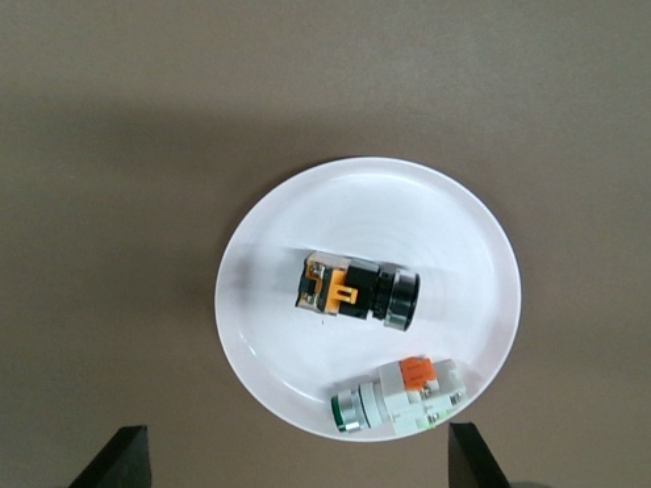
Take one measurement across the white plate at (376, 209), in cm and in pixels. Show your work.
Real span ≈ 18.5 cm
Edges: (227, 358), (505, 235)
Apparent span = √((505 − 227)² + (358 − 235)²) = 304 px
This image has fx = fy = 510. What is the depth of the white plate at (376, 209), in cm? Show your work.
Depth = focal length × real span / apparent span = 510 × 18.5 / 304 = 31.0 cm
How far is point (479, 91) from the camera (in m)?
0.290
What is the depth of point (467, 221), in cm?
30.3
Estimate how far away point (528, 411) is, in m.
0.347
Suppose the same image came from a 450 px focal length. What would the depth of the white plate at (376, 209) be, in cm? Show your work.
Depth = focal length × real span / apparent span = 450 × 18.5 / 304 = 27.4 cm
